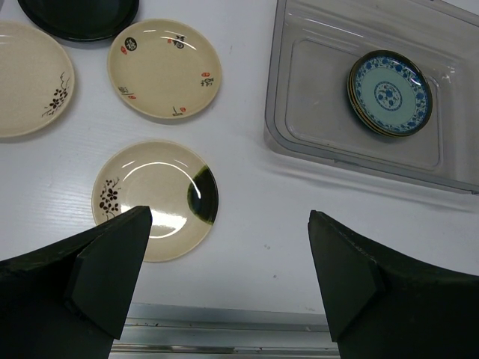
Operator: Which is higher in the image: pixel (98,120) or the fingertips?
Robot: Pixel (98,120).
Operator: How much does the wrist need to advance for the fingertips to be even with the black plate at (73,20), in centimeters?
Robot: ~33.0 cm.
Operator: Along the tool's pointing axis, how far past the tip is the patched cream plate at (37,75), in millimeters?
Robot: ~252 mm.
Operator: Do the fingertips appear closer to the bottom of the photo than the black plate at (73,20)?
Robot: Yep.
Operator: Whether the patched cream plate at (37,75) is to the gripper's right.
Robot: Nope.
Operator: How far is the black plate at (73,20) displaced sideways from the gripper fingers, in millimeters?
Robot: 219 mm to the left.
